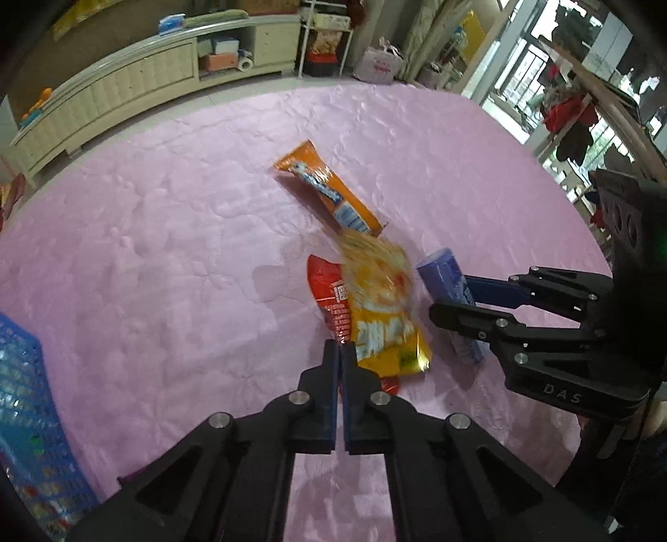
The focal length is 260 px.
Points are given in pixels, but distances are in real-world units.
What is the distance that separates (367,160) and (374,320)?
17.7cm

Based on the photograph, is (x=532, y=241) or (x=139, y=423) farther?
(x=532, y=241)

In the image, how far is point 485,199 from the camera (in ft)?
0.849

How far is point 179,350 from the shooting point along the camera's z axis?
142 millimetres

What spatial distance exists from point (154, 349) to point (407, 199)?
247 millimetres

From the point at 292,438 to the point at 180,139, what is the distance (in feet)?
0.997

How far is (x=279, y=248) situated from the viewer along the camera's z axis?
0.611 feet

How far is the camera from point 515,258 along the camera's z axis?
231mm

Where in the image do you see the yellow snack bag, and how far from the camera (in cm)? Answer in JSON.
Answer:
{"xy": [385, 316], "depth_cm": 15.1}

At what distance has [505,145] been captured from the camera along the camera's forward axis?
13.64 inches

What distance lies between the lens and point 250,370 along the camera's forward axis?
0.486 ft

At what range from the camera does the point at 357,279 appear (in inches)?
6.13

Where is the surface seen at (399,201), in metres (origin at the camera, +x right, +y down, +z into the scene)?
(0.058, -0.075, 0.227)

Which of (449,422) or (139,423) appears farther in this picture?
(139,423)

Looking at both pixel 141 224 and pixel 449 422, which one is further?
pixel 141 224

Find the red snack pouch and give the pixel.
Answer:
(329, 296)

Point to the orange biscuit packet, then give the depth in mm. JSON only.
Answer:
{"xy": [329, 192], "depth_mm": 190}

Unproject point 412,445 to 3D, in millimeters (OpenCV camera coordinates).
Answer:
(21, 45, 58)

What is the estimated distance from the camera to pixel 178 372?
0.137m

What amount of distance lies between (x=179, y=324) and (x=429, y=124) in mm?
389
